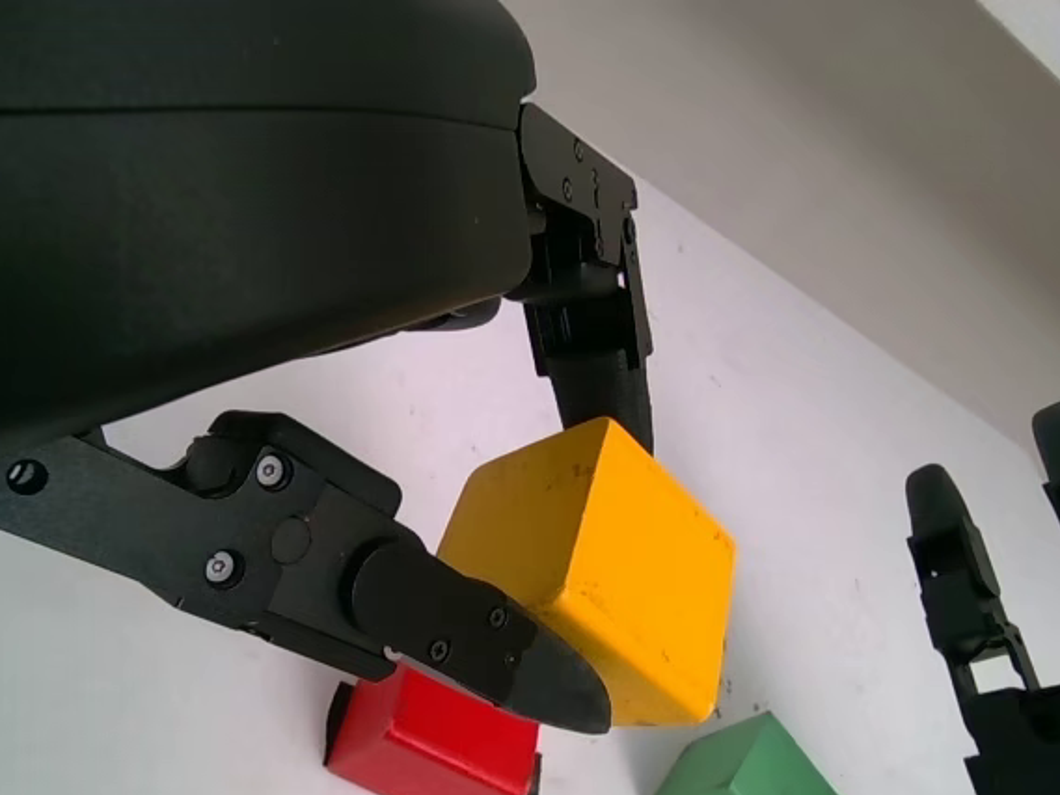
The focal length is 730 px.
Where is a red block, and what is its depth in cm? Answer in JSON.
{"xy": [420, 743], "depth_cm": 19.7}
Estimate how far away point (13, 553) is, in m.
0.205
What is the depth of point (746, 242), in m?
0.601
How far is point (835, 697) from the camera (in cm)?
37.4
